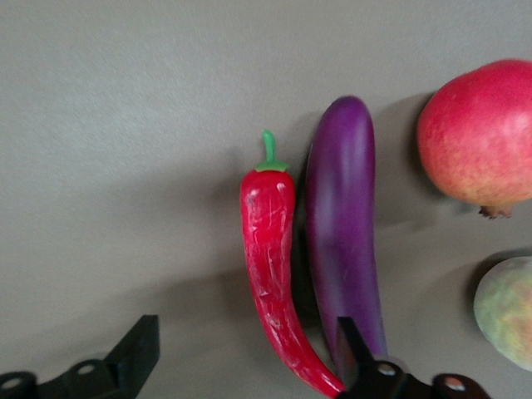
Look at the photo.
> Would the gripper have to move left or right to meet the purple eggplant at (341,166)?
Right.
> What move do the gripper fingers need, in their own frame, to reach the red chili pepper at (267,187)?
1.0 cm to the right, 7.0 cm up, 1.6 cm forward.
> how about the purple eggplant at (341,166), up or down from the tool axis in the gripper cam?
Up.
